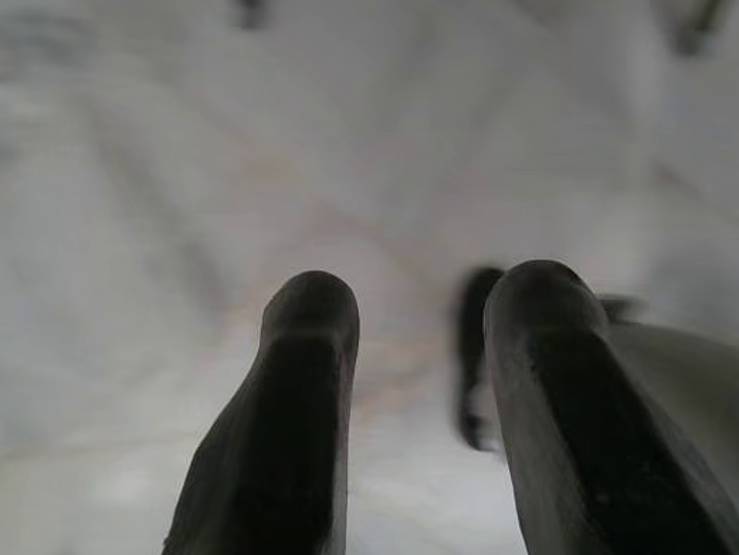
Could you estimate how far pixel (373, 450) is from the camera? 58.9 cm
Could you estimate how far pixel (345, 300) is from the camera? 9.8 cm
Could you estimate how far pixel (180, 403) is from the camera? 61.0 cm
Could you estimate how far pixel (385, 203) is from the camera? 58.5 cm
Could you estimate how far pixel (471, 464) is from the camera? 58.1 cm
Could you estimate how far pixel (351, 236) is from the camera? 58.8 cm
I want to know how far pixel (183, 304) is from the camera. 60.8 cm
Using depth, how far is pixel (351, 236) from pixel (385, 203)? 4.7 cm
